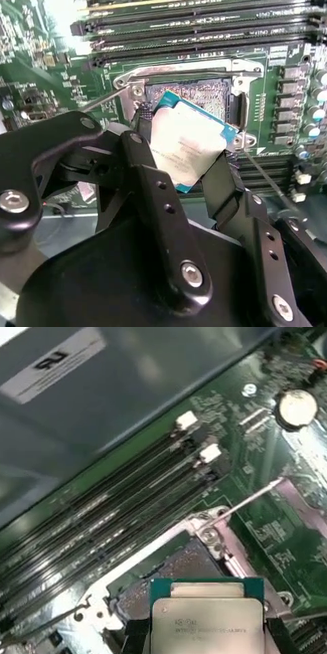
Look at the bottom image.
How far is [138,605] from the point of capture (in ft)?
0.693

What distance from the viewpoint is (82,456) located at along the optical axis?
20.2 cm

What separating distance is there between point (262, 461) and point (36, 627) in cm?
15.0

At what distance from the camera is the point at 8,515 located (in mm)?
219

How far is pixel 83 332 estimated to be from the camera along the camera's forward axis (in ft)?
0.343

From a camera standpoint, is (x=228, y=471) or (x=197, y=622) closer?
(x=197, y=622)

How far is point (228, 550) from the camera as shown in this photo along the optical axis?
0.675 feet

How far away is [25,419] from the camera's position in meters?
0.129

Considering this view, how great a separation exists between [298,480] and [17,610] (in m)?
0.166

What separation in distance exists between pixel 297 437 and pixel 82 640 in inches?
6.24

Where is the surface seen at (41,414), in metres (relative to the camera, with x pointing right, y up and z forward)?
(-0.040, 0.025, 0.134)

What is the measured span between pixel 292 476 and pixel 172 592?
0.325 feet

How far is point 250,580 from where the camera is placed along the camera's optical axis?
15.9 centimetres

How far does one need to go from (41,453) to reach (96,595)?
8.8 cm

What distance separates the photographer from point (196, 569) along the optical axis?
209 mm

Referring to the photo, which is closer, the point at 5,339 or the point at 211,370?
the point at 5,339

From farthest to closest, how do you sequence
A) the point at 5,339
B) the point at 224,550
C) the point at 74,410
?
the point at 224,550, the point at 74,410, the point at 5,339

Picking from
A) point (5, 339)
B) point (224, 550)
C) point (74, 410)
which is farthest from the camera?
point (224, 550)

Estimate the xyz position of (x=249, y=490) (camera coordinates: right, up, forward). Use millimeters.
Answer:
(46, 0, 214)

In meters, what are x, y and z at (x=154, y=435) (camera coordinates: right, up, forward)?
(-0.005, 0.030, 0.217)

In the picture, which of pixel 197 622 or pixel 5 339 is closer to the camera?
pixel 5 339

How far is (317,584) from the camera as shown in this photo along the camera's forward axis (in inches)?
8.23

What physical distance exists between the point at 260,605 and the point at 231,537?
0.187 ft
